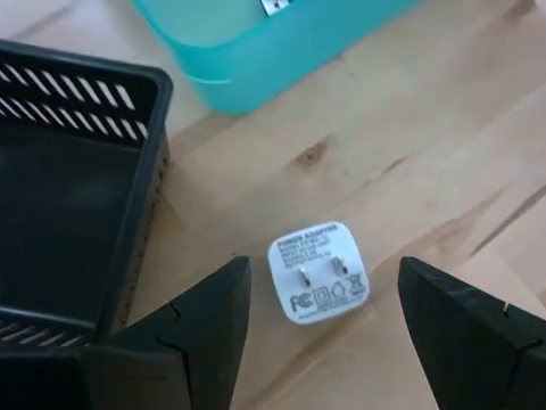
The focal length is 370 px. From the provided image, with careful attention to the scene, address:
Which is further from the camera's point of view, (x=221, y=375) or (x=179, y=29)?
(x=179, y=29)

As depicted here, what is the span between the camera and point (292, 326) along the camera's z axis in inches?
8.05

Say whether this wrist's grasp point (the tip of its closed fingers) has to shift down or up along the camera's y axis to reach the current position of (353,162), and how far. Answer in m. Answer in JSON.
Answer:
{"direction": "up", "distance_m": 0.047}

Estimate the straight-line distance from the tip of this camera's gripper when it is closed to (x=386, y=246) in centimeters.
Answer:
12.0

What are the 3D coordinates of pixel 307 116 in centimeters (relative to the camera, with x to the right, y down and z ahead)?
(2.3, -5.7, 23.7)

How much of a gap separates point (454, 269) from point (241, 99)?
0.161 metres

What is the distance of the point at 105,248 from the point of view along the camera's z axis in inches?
8.21

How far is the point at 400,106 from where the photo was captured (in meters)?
0.239

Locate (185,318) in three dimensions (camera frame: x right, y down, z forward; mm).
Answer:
(-16, 21, 68)

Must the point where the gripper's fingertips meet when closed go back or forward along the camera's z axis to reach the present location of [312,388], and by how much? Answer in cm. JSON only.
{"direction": "forward", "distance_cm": 8.8}

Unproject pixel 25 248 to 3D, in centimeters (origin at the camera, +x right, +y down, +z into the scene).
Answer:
(-13.6, 2.4, 20.9)

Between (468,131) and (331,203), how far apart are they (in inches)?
4.15

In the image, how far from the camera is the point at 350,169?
228 mm

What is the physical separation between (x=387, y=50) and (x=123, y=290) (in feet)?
0.727

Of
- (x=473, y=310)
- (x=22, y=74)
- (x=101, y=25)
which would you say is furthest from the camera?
(x=101, y=25)

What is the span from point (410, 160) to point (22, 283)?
23.5 cm

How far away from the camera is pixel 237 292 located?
0.282 ft

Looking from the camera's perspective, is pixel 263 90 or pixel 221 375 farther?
pixel 263 90

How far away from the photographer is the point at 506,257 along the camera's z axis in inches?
8.37

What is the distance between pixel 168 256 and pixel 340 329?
0.106 meters

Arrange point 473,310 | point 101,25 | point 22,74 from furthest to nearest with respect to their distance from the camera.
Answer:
point 101,25 > point 22,74 > point 473,310

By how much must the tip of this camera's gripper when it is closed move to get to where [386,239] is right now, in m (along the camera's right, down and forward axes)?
(0.052, 0.000, 0.109)

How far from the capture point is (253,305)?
207mm

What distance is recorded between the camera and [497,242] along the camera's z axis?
0.216 m

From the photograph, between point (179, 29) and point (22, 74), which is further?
point (179, 29)

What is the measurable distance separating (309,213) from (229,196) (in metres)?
0.049

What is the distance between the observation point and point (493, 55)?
0.251 meters
